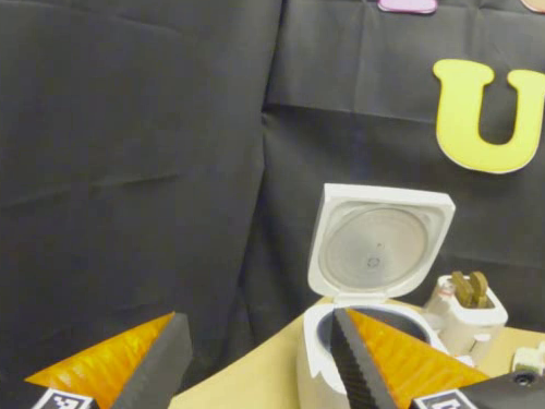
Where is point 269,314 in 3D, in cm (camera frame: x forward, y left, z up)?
(126.8, 0.9, -47.9)

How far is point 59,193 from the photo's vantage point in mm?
611

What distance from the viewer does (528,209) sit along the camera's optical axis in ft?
2.624

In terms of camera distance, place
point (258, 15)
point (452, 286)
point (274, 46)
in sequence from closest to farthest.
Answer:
point (452, 286), point (258, 15), point (274, 46)

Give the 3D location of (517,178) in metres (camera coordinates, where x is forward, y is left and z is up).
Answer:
(0.804, -0.690, 0.058)

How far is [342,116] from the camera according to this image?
3.414 ft

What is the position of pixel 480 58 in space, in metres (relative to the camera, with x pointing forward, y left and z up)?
(0.794, -0.612, 0.456)

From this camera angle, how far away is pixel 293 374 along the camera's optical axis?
25.88 inches

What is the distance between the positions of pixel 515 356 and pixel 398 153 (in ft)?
2.456

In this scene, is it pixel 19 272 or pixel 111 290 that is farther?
pixel 111 290

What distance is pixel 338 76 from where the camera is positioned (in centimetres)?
102.5

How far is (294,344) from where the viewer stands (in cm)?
77.1

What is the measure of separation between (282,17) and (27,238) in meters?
1.125

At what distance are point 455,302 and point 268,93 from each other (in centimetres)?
94.0

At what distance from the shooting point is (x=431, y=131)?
3.002 feet

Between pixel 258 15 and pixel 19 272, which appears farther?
pixel 258 15

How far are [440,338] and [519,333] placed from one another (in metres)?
0.353

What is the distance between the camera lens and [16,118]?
1.621 ft

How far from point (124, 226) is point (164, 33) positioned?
1.771 ft

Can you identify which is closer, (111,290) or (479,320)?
(479,320)

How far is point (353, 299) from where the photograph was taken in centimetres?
68.2

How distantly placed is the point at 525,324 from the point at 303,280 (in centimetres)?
79.9

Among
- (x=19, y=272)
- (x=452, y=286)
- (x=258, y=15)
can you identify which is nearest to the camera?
(x=19, y=272)
